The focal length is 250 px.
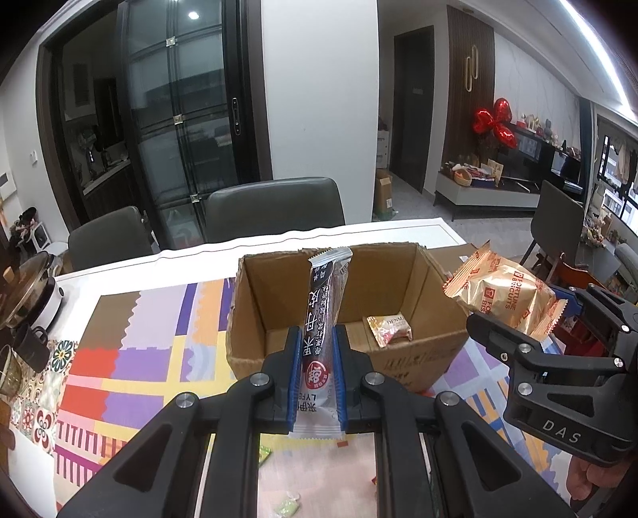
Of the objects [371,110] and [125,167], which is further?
[125,167]

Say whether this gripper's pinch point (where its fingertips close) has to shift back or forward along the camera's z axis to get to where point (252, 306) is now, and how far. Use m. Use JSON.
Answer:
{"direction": "forward", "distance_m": 0.185}

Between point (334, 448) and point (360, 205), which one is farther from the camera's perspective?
point (360, 205)

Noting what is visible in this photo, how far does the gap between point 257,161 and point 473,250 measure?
46.71 inches

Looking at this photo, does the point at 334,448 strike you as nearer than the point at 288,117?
Yes

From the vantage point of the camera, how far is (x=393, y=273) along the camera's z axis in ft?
1.092

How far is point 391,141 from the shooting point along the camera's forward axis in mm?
3132

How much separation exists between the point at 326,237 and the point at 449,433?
22.43 inches

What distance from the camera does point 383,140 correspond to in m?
3.129

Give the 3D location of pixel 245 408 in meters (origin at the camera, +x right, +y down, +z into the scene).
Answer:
(-0.022, 0.043, 0.065)

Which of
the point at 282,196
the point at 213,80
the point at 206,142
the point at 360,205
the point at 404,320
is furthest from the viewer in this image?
the point at 360,205

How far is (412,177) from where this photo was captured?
2895mm

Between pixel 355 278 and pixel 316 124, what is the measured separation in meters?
1.107

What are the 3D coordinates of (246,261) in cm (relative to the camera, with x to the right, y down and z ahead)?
(-8.6, -1.2, 29.5)

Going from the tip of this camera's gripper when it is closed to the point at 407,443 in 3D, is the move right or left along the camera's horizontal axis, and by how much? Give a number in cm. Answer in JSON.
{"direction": "right", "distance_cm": 2.5}

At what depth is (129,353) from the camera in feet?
1.118

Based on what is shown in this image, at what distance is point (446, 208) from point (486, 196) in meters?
0.502

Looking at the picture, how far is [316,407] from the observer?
0.325 feet

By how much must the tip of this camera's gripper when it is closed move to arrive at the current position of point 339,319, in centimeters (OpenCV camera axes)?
(3.7, 4.3, 25.2)

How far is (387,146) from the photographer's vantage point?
10.494ft

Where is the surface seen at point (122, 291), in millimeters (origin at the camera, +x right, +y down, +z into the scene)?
(-484, 50, 472)

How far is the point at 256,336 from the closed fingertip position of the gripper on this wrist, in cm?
20.6

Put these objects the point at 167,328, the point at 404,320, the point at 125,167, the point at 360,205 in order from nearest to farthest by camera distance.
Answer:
1. the point at 404,320
2. the point at 167,328
3. the point at 360,205
4. the point at 125,167

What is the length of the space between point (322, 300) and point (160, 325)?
0.416 m

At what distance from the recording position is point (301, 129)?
1126 mm

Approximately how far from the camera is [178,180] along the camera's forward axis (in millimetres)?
1270

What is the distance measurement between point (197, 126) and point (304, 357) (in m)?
1.446
